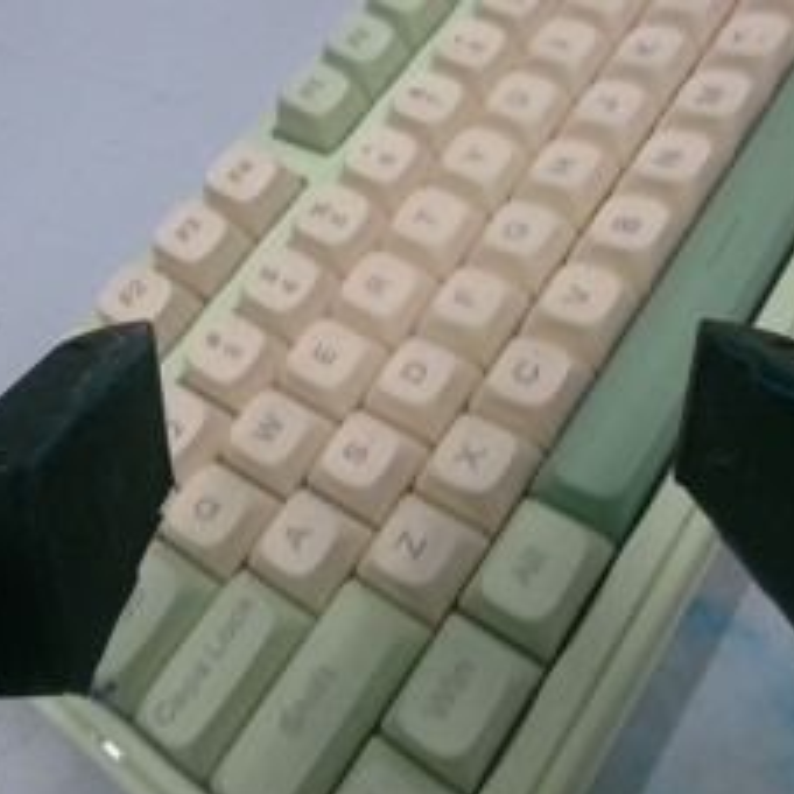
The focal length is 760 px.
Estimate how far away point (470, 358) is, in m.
0.147
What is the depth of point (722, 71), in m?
0.161
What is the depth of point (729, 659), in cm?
13.4
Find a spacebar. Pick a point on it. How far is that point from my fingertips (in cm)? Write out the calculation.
Where the fingertips would meet: pixel (419, 387), depth ≈ 10.8 cm
Spacebar: pixel (599, 477), depth ≈ 12.7 cm
Ahead = object depth - fingertip depth = 12.7 - 10.8 = 1.9 cm
Right of the fingertips ≈ 3.1 cm
Down from the fingertips ≈ 1.4 cm
Distance = sqrt(ahead^2 + right^2 + down^2) = sqrt(1.9^2 + 3.1^2 + 1.4^2) = 3.9 cm
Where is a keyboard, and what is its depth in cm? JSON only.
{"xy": [536, 183], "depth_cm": 15.9}
